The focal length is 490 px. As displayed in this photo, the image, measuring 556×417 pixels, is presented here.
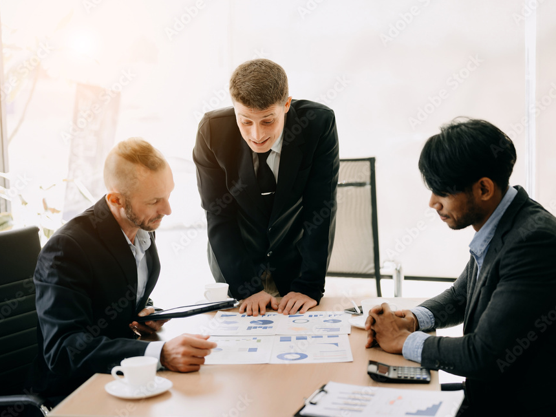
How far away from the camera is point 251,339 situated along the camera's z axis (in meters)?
1.36

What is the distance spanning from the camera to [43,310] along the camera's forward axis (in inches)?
48.9

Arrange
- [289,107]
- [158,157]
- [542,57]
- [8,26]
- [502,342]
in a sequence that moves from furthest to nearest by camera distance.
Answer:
[8,26], [542,57], [289,107], [158,157], [502,342]

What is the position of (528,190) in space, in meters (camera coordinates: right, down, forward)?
(1.55, -0.11, 3.04)

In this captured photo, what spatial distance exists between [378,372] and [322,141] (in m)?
1.05

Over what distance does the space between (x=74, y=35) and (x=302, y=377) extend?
11.2ft

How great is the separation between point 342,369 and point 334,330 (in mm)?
282

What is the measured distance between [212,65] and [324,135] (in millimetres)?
1898

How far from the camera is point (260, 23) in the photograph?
3410mm

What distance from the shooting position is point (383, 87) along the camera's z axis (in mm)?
3202

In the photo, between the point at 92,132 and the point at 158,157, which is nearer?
the point at 158,157

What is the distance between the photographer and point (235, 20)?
3457 mm

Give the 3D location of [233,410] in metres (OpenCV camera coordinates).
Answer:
(-0.09, 0.40, 0.95)

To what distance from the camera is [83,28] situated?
143 inches

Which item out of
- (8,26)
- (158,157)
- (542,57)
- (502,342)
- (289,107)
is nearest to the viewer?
(502,342)

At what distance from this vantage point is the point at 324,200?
1.89 meters

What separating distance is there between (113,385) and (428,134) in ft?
8.64

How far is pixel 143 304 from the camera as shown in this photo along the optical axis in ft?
5.36

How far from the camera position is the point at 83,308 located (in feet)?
4.19

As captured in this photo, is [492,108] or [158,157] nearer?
[158,157]

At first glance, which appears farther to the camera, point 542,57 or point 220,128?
point 542,57

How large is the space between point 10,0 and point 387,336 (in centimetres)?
363

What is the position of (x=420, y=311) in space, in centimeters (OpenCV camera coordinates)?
(43, 31, 148)
